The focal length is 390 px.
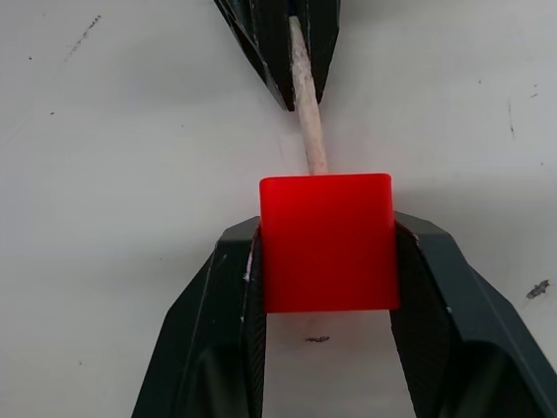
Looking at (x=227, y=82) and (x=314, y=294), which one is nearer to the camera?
(x=314, y=294)

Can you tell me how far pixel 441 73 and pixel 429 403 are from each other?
8.3 cm

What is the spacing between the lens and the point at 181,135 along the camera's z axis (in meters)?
0.10

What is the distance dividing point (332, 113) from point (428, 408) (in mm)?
72

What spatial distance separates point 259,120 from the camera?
104 mm

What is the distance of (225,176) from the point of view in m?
0.10

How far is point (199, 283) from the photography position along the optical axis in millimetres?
69

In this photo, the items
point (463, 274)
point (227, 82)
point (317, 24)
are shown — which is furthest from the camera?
point (227, 82)

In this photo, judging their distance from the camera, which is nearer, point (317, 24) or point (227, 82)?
point (317, 24)

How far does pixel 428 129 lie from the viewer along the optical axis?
0.10 m

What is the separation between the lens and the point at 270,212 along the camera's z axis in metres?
0.08

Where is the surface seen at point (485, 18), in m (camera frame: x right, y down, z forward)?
(0.060, -0.055, 0.107)

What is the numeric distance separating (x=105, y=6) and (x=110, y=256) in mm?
74

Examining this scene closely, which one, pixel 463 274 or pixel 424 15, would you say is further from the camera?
pixel 424 15

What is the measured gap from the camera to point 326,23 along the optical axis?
0.09 m

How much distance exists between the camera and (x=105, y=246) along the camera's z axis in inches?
3.96

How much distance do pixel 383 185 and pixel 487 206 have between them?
37mm

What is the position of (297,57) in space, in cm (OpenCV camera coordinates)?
(0.4, -3.5, 8.8)

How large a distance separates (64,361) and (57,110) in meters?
0.07

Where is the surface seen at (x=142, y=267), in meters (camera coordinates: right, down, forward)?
(-0.035, 0.015, 0.099)

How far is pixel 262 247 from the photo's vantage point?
0.08 meters

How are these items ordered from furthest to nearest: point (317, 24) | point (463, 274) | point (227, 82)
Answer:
point (227, 82) > point (317, 24) > point (463, 274)

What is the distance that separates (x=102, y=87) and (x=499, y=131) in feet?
0.36
